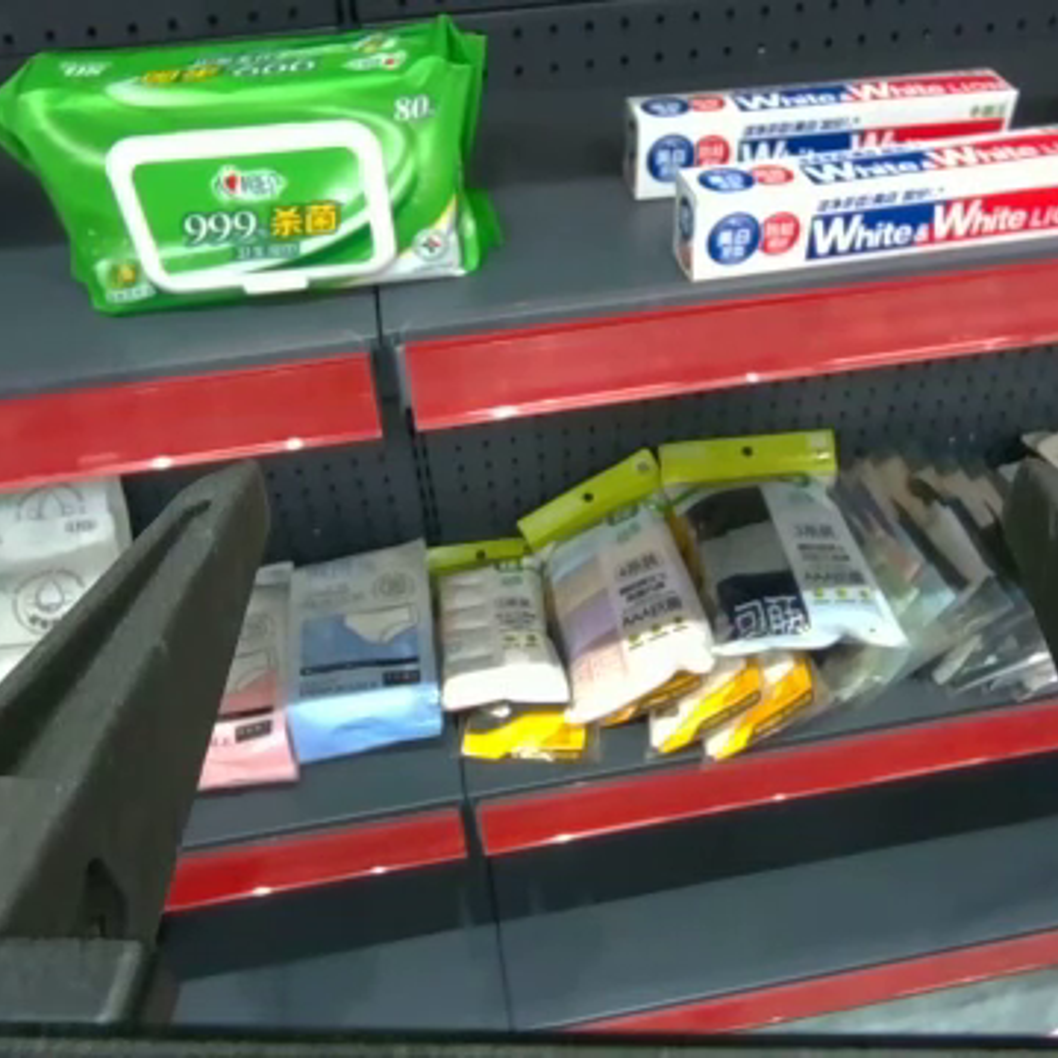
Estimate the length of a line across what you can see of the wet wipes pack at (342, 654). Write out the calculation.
Real size ≈ 11.3 cm
Endpoints: (291, 660), (434, 644)
Size in the image = sqrt((434 - 291)^2 + (660 - 644)^2) = 144 px
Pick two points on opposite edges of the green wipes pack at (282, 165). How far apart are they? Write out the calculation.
Real size ≈ 18.1 cm
Endpoints: (46, 187), (467, 149)
Size in the image = sqrt((467 - 46)^2 + (187 - 149)^2) = 423 px
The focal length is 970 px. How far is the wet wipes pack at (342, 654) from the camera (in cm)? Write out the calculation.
Depth = focal length * real size / size in the image = 970 * 11.3 / 144 = 76.1 cm
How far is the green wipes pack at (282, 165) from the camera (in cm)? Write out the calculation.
Depth = focal length * real size / size in the image = 970 * 18.1 / 423 = 41.5 cm
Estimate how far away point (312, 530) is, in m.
0.858
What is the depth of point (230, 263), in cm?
44.1
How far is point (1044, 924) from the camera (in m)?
0.969
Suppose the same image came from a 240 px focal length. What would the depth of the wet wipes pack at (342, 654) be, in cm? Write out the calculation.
Depth = focal length * real size / size in the image = 240 * 11.3 / 144 = 18.8 cm
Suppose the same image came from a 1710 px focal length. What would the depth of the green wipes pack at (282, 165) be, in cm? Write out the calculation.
Depth = focal length * real size / size in the image = 1710 * 18.1 / 423 = 73.2 cm
